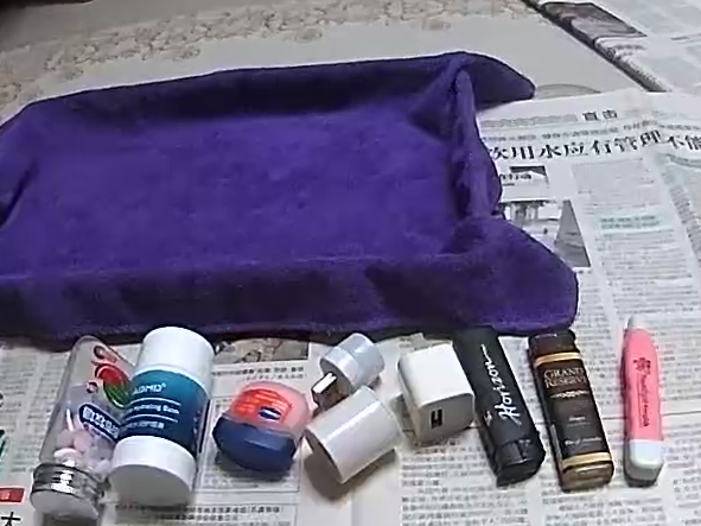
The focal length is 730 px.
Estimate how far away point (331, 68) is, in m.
0.47
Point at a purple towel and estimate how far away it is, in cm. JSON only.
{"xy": [263, 197], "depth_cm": 43.0}
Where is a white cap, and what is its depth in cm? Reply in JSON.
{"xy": [356, 433], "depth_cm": 28.7}
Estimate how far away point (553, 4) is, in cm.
59.3
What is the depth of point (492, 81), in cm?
46.9
